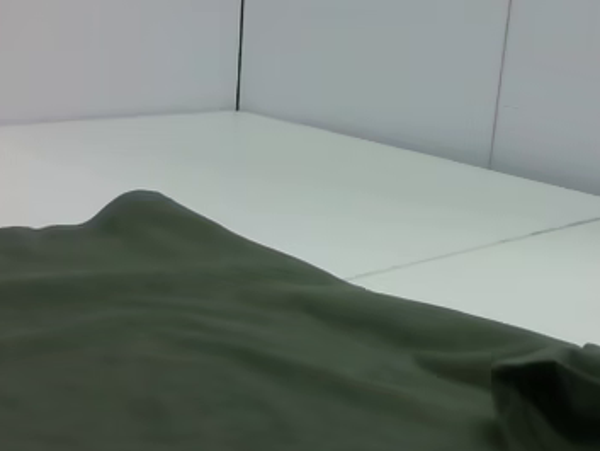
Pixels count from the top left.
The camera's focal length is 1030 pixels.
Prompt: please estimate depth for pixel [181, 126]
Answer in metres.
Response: about 1.25 m

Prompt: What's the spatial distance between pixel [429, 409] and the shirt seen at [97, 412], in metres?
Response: about 0.16 m

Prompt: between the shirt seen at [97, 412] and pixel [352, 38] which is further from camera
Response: pixel [352, 38]

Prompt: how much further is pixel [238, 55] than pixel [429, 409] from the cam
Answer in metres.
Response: about 0.87 m

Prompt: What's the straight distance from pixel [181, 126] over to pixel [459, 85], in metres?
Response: about 0.33 m

